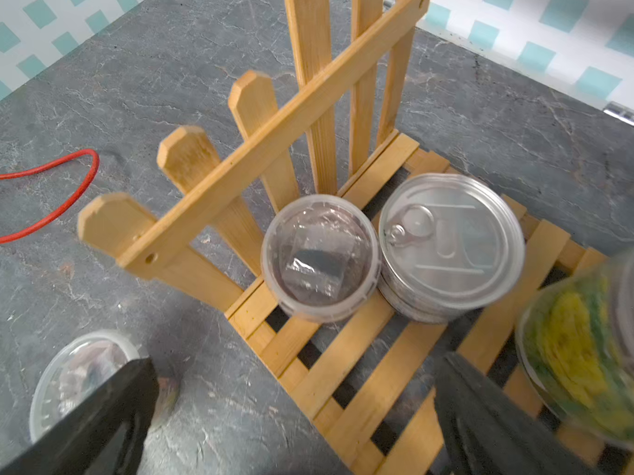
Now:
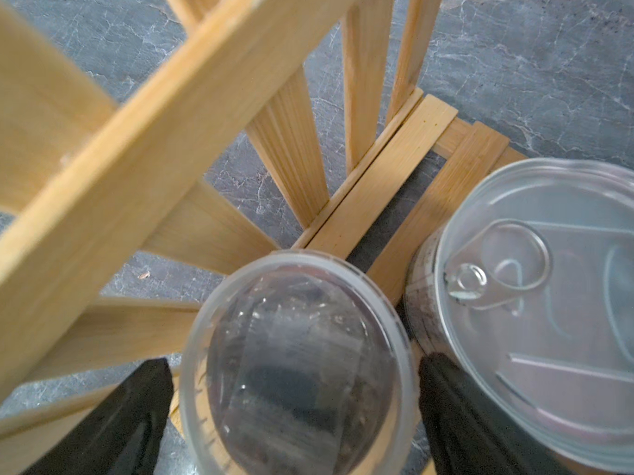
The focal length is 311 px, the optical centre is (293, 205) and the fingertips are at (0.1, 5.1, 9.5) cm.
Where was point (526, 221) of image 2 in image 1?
[424, 203]
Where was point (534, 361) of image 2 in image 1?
[427, 266]
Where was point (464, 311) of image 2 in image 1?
[394, 247]
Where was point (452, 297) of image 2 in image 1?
[387, 241]
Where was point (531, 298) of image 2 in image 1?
[426, 240]
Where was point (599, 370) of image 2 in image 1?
[456, 268]
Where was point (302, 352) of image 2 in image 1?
[324, 243]
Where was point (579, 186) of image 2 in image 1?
[449, 187]
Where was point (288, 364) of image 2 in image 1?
[316, 248]
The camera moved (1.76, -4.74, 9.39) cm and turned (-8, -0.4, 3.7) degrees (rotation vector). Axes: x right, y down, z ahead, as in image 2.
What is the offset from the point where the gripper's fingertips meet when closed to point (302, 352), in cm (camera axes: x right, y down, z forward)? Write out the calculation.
Match in image 1: (324, 243)
Lens distortion: small
Without the rotation = (324, 243) rotated by (8, 0.4, -3.7) degrees = (327, 197)
Disparity in y = 197 - 352 = -155 px
Pixels from centre = 197 - 205 = -8 px
Depth = (focal length * move down - pixels from centre * move ahead) / disparity = (311 * (-4.74) - (-8) * 9.39) / (-155) = (-1474.14 - (-75.12)) / (-155) = -1399.02 / (-155) = 9.0 cm
Right of the camera ~ 0.3 cm
Down from the camera ~ 3.9 cm
From the fingertips = (right, down, depth) - fingertips = (0.3, 3.9, 9.0) - (0.1, 5.1, 9.5) = (0.2, -1.2, -0.5) cm
If I closed now, would that point be between the fingertips? maybe
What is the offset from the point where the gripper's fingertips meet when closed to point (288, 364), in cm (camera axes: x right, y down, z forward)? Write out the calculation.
Match in image 1: (316, 248)
Lens distortion: small
Without the rotation = (316, 248) rotated by (8, 0.4, -3.7) degrees = (319, 203)
Disparity in y = 203 - 364 = -161 px
Pixels from centre = 203 - 205 = -2 px
Depth = (focal length * move down - pixels from centre * move ahead) / disparity = (311 * (-4.74) - (-2) * 9.39) / (-161) = (-1474.14 - (-18.78)) / (-161) = -1455.36 / (-161) = 9.0 cm
Right of the camera ~ -0.2 cm
Down from the camera ~ 4.3 cm
From the fingertips = (right, down, depth) - fingertips = (-0.2, 4.3, 9.0) - (0.1, 5.1, 9.5) = (-0.3, -0.8, -0.5) cm
If I closed now, would that point be between the fingertips? yes
